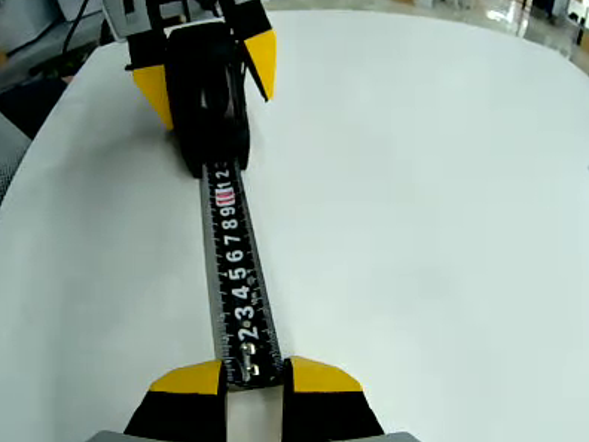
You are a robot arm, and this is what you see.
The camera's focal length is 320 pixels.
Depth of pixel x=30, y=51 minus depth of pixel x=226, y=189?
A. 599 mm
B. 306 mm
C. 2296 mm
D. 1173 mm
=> A.
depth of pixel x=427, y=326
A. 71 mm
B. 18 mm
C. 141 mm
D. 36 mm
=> C.
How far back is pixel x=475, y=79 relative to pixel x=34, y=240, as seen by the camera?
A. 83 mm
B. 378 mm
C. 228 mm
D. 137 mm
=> D.
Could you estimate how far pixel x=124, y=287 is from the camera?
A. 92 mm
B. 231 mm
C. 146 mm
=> C.
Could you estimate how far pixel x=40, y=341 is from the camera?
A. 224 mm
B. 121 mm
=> B.
